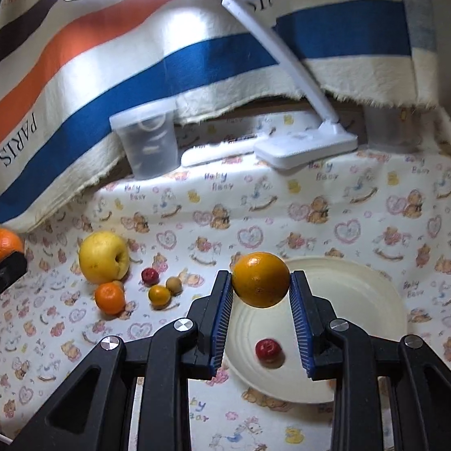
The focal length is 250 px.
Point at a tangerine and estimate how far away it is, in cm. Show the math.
Location: (259, 277)
Edges: (231, 280), (289, 280)
Size in the image = 289 - 231 = 58 px
Actual size ≈ 2.7 cm
Depth = focal length · actual size / size in the image = 250 · 2.7 / 58 = 11.6 cm
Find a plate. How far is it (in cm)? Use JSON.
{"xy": [363, 297], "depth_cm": 26.2}
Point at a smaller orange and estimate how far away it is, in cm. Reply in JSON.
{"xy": [109, 295], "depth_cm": 27.9}
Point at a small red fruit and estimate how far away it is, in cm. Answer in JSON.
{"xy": [268, 350], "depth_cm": 20.7}
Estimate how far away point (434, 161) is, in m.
0.273
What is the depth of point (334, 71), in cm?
23.7
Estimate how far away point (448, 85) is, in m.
0.254
